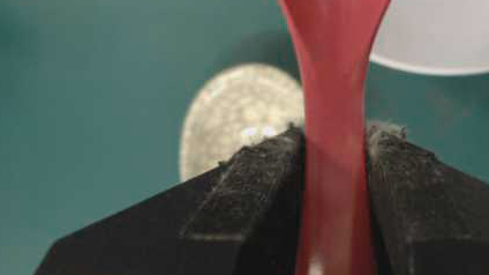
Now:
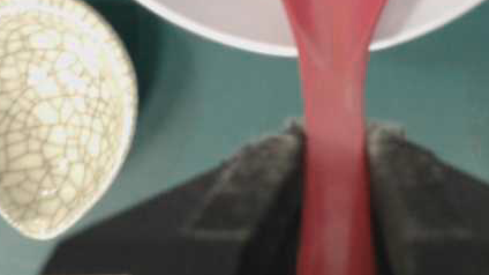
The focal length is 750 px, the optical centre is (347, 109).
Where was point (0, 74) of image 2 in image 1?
[219, 140]
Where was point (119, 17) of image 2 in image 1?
hidden
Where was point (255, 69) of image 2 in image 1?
[414, 138]
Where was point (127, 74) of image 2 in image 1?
hidden
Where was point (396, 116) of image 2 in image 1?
out of view
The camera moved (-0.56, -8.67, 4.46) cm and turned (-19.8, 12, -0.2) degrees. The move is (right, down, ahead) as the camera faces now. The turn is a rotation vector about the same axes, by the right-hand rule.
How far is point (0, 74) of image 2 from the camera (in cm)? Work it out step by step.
Match in image 1: (219, 140)
Lens distortion: small
With the camera's turn undone = (219, 140) rotated by (19.8, -12, 0.2) degrees = (37, -135)
Shift in y = -135 - 74 = -209 px
Pixels from centre = -135 - 109 = -244 px
Depth = (focal length * move down - pixels from centre * move ahead) / shift = (750 * (-8.67) - (-244) * 4.46) / (-209) = (-6502.5 - (-1088.24)) / (-209) = -5414.26 / (-209) = 25.9 cm
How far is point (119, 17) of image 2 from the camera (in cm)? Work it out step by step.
Match in image 1: hidden, so can't triangulate
Depth: about 26.6 cm
